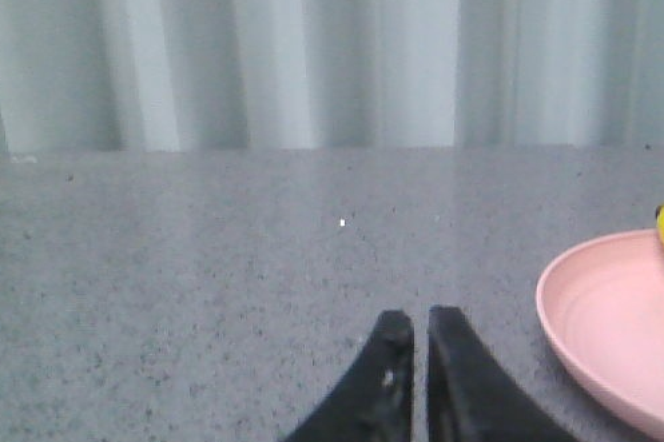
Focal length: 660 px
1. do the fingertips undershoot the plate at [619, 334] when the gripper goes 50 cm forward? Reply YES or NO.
NO
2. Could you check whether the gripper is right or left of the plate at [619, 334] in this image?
Left
